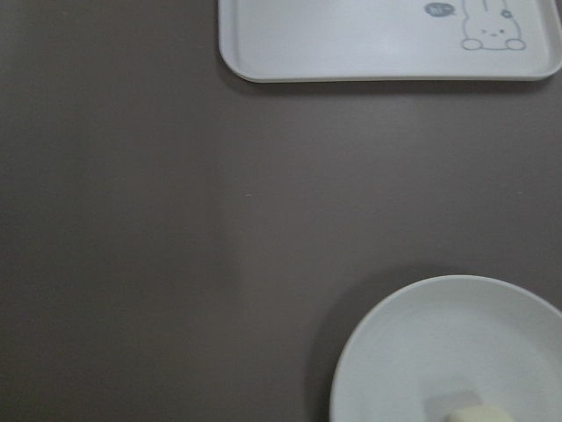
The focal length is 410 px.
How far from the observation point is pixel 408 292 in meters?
0.290

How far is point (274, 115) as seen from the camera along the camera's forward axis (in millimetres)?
349

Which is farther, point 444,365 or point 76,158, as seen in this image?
point 76,158

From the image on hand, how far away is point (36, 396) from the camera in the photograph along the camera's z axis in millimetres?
289

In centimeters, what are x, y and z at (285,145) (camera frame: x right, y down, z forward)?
(0.4, -5.7, 34.2)

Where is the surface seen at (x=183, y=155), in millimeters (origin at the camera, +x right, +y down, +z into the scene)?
(-81, -48, 337)

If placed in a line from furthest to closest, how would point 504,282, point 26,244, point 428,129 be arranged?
point 428,129, point 26,244, point 504,282

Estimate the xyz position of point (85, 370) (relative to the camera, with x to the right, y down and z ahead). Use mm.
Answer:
(-141, 113, 294)

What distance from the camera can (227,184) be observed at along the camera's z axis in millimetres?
332

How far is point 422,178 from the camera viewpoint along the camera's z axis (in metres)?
0.338

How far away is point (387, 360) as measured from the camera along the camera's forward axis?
29.7cm

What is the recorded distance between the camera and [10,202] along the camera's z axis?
0.323 metres

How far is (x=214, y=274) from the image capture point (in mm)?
313

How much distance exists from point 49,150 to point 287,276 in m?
0.220

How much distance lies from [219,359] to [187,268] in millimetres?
71

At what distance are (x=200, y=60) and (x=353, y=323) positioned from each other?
257 mm

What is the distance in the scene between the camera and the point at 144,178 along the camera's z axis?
33.1cm

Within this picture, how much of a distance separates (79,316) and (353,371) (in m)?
0.204

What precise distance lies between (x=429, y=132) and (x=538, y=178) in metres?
0.098

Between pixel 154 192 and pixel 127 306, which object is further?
pixel 154 192

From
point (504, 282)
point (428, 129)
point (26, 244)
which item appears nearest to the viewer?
point (504, 282)

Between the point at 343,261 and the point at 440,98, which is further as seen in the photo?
the point at 440,98

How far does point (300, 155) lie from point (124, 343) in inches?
7.83
